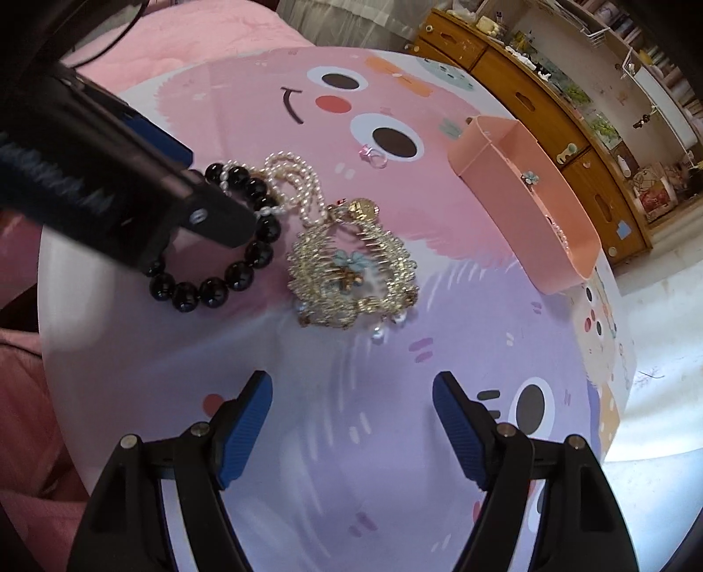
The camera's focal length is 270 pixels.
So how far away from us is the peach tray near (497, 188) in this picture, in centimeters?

Roughly 18.7 cm

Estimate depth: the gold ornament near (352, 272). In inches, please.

Roughly 6.0 in

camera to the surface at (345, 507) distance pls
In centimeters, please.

Roughly 11.5 cm

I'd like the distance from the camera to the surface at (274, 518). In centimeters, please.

Roughly 10.3 cm

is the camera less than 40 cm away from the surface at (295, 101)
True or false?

True

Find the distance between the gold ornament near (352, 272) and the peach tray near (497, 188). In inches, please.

Roughly 5.9 in

